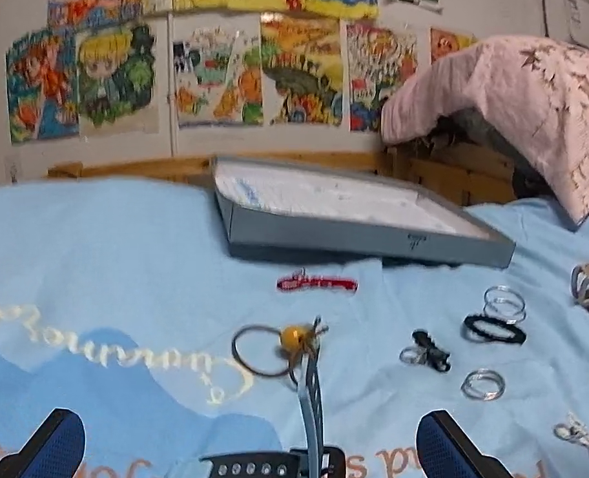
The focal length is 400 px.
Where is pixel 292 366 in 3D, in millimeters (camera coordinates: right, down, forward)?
(0, 81, 245)

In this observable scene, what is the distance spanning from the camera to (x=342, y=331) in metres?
0.297

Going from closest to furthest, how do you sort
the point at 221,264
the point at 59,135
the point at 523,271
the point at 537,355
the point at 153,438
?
the point at 153,438 < the point at 537,355 < the point at 221,264 < the point at 523,271 < the point at 59,135

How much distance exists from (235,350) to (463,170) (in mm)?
891

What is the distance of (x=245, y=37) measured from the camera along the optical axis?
110.8 cm

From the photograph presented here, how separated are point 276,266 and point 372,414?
183mm

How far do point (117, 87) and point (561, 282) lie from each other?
118.8cm

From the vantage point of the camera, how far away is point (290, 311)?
1.015 ft

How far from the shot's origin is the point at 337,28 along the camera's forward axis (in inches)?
45.53

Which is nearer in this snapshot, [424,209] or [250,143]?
[424,209]

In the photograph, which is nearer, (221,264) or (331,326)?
(331,326)

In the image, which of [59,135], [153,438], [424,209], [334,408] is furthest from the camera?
[59,135]

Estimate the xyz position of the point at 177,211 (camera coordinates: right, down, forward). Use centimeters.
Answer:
(-11.5, -2.9, 38.3)

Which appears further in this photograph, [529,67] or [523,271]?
[529,67]

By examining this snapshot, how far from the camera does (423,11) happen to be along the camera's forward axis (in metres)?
1.192

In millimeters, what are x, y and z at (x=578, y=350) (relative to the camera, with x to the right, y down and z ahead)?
(249, 83, 269)

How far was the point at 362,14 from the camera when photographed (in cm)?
115.8

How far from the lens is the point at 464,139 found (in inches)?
38.34

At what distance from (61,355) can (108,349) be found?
0.103 feet

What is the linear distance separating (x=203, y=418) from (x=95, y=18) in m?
1.242

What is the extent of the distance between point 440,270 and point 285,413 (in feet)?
0.864

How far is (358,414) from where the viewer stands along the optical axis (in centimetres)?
21.3

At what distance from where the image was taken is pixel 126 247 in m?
0.305
